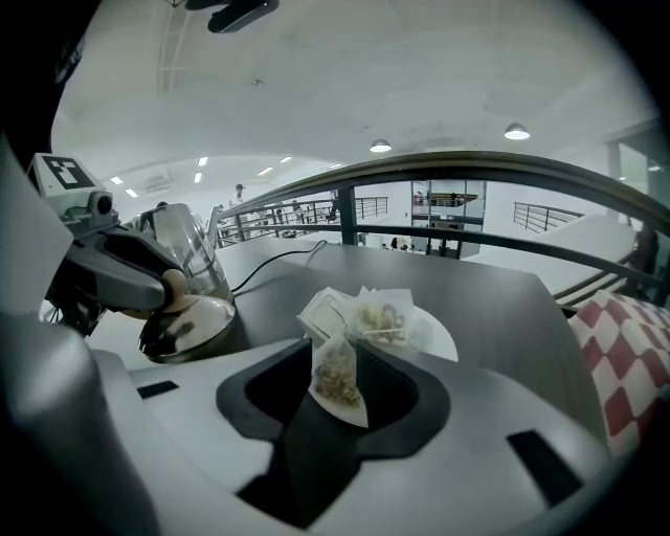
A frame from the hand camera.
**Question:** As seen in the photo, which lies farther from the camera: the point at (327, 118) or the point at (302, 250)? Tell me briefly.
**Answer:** Looks like the point at (327, 118).

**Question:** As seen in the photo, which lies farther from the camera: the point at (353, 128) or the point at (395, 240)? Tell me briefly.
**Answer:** Looks like the point at (395, 240).

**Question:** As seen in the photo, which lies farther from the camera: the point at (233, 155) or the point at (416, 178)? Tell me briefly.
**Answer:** Looks like the point at (233, 155).

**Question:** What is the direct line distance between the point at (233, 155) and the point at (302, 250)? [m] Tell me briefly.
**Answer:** Around 3.67 m.

